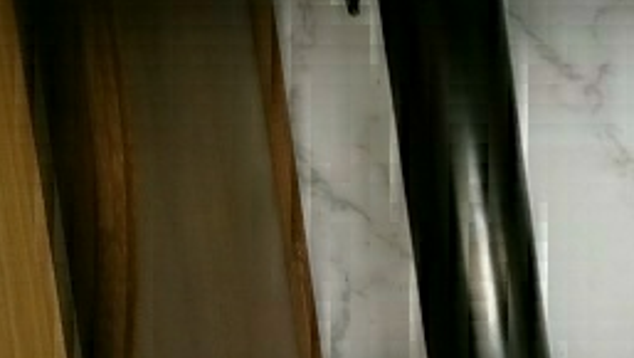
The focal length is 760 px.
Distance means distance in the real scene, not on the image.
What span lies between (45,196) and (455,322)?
6.6cm

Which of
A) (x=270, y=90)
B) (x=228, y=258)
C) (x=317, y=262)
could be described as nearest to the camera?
(x=228, y=258)

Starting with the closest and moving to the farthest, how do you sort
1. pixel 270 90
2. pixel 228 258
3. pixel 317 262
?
pixel 228 258 → pixel 270 90 → pixel 317 262

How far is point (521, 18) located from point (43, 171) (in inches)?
5.63

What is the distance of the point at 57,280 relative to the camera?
95 mm

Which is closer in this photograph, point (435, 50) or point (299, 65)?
point (435, 50)

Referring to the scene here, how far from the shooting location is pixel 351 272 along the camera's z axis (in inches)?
8.54

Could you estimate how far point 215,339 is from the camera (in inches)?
5.68

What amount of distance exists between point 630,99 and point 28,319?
6.25 inches

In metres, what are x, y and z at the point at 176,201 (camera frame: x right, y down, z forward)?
(-0.024, 0.004, 0.133)

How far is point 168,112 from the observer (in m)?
0.13

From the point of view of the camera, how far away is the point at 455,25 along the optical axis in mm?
121

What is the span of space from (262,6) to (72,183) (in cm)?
10.9

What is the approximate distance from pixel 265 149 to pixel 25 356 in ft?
0.32

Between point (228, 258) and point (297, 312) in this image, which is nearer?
point (228, 258)

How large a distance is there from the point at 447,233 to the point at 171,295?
0.150ft

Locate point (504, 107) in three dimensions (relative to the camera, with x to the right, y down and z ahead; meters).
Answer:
(0.031, -0.012, 0.123)

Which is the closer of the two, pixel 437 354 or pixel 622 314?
pixel 437 354

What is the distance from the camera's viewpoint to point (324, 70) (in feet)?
0.70

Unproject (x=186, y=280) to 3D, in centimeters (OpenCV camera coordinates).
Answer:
(-2.2, 1.7, 13.3)

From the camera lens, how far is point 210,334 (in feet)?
0.47

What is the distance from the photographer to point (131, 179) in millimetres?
118

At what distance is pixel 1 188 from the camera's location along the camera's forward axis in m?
0.10
